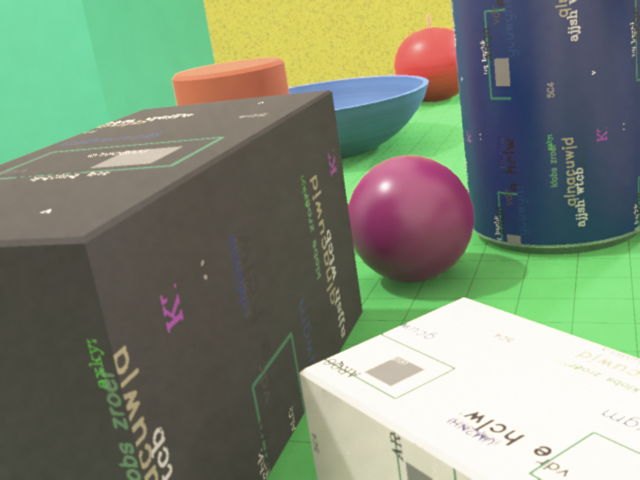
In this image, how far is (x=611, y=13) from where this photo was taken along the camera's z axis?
24.1 centimetres

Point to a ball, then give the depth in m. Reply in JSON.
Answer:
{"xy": [410, 218], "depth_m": 0.241}

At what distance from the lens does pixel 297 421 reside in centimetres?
18.8

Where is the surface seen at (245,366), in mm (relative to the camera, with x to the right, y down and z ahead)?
(-15, 26, 161)

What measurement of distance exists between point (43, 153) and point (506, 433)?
0.13 meters

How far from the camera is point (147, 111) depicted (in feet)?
0.78

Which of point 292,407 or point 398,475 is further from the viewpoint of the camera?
point 292,407

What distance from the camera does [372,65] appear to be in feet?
12.03

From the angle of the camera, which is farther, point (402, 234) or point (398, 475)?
point (402, 234)

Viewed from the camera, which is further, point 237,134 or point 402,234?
point 402,234

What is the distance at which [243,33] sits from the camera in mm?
3685

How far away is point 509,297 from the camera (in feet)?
0.79

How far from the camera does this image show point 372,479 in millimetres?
126

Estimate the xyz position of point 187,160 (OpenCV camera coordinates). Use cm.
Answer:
(-2.6, -1.6, 15.4)

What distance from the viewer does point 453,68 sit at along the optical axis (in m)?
0.57

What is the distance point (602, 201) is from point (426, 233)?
0.07m

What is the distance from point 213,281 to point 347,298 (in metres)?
0.09

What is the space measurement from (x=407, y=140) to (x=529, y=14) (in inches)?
9.61
